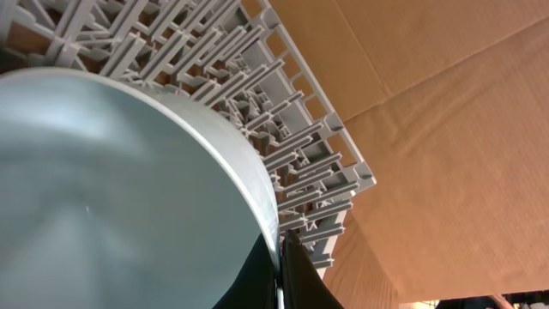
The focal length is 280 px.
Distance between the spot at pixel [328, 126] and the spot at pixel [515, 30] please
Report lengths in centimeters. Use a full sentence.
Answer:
In the real scene, the spot at pixel [328, 126] and the spot at pixel [515, 30] are separated by 28.2 centimetres, point to point.
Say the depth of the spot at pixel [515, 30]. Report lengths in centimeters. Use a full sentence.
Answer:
The distance between the lens and the spot at pixel [515, 30] is 37.7 centimetres.
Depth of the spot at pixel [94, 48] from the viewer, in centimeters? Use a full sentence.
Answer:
The distance from the camera to the spot at pixel [94, 48] is 25.0 centimetres.
